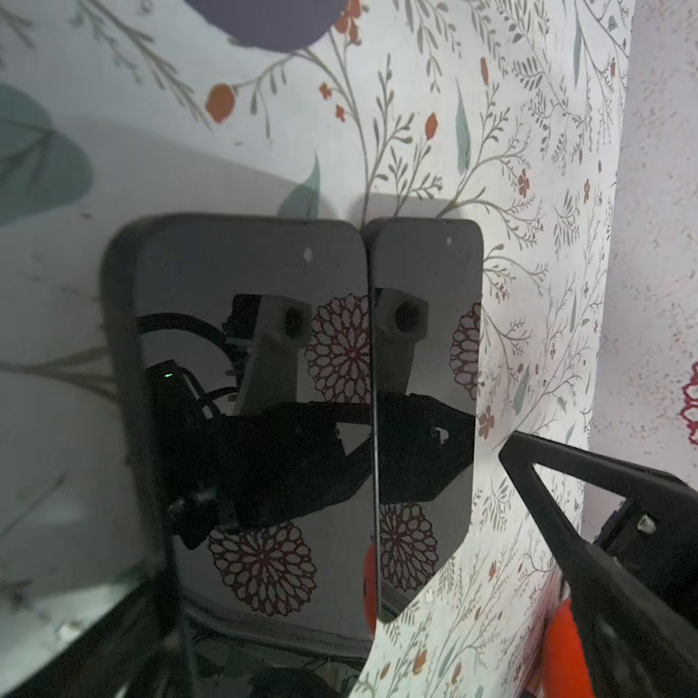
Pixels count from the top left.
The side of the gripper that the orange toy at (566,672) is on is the right.
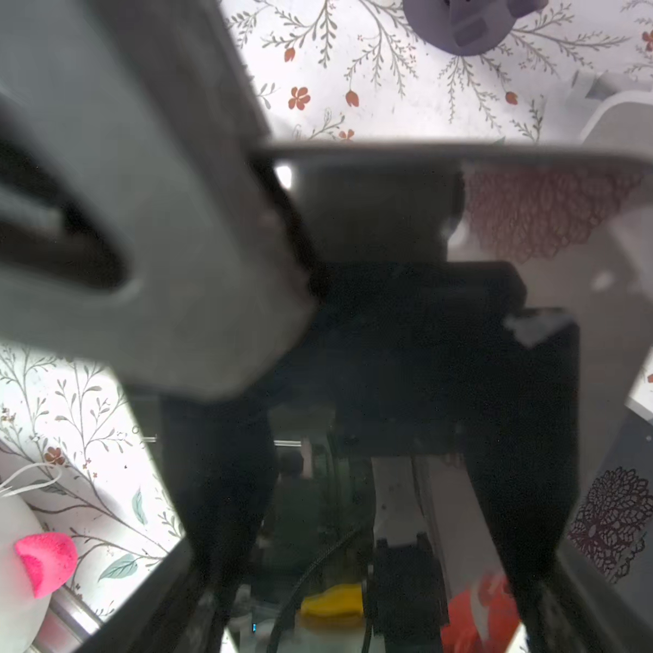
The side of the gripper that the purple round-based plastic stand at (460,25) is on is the right.
